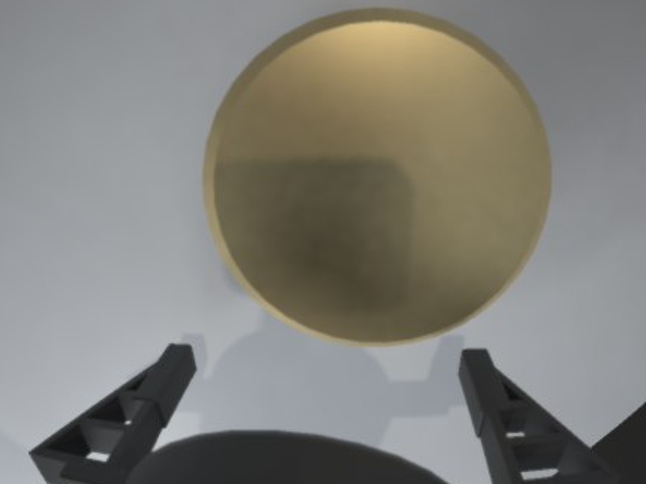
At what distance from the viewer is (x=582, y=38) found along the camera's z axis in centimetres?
10.8

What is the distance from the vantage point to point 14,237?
0.139 meters

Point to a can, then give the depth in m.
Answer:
(376,177), 0.093 m

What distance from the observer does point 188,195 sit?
132 mm

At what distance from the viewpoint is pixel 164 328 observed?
14.9 cm

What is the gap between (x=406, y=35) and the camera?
0.269 feet

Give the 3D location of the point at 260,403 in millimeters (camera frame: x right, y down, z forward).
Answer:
(-26, 63, 159)

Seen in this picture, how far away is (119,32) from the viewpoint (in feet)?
0.375

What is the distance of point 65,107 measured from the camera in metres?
0.122

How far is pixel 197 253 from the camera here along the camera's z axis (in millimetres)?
139
